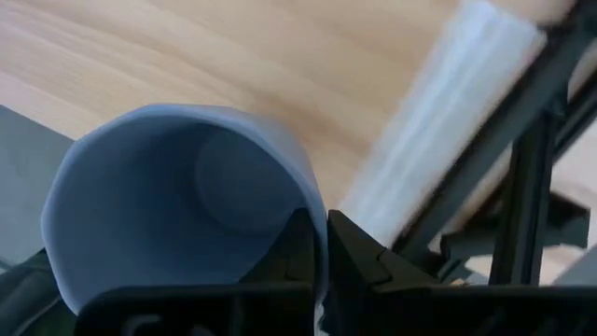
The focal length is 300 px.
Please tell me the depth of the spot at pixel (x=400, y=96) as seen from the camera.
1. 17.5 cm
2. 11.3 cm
1. 17.5 cm
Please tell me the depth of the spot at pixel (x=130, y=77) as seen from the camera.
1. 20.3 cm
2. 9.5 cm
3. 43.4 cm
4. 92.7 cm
1. 20.3 cm
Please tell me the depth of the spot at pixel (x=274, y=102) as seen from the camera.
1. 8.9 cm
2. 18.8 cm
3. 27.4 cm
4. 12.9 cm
2. 18.8 cm
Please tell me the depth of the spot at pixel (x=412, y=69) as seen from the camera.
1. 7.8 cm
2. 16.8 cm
2. 16.8 cm
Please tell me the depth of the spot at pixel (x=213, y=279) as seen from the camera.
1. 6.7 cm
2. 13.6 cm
2. 13.6 cm
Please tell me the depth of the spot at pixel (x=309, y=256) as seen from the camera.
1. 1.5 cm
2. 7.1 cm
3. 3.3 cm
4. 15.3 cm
2. 7.1 cm
